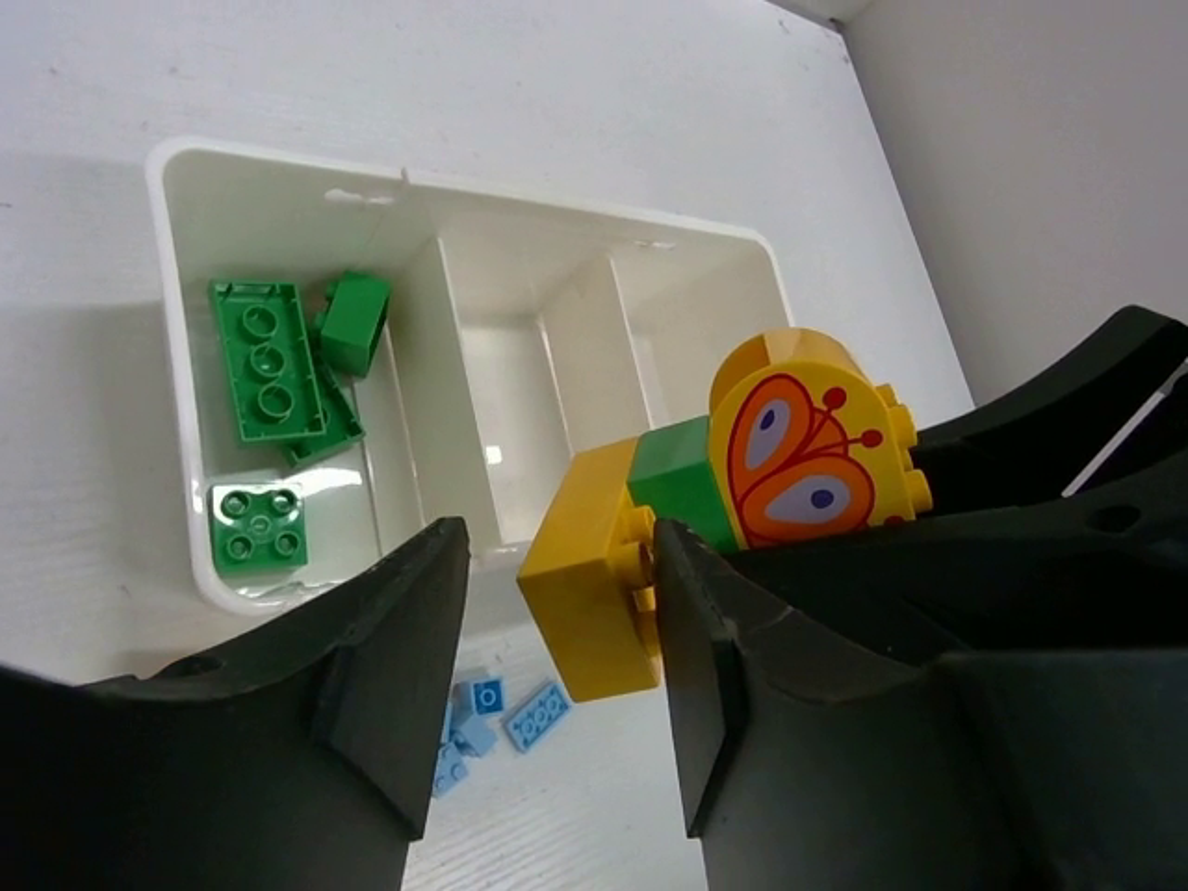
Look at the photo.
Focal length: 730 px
What would you say the width of the yellow-orange lego seen at (583, 576) is?
Roughly 2.5 cm
Would you mind estimating how wide the green square brick seen at (357, 297) is?
Roughly 2.1 cm
In the real world, how long is the green square brick seen at (357, 297)?
Roughly 4.1 cm
What's the depth of the white three-compartment tray in this frame?
Roughly 36.8 cm
Find the real distance, not the image one, between the white three-compartment tray seen at (559, 329) and the yellow-orange lego seen at (583, 576).
Roughly 24.6 cm
Determine whether the green square brick seen at (357, 297) or the yellow-orange lego seen at (583, 576) is closer to the camera.
The yellow-orange lego
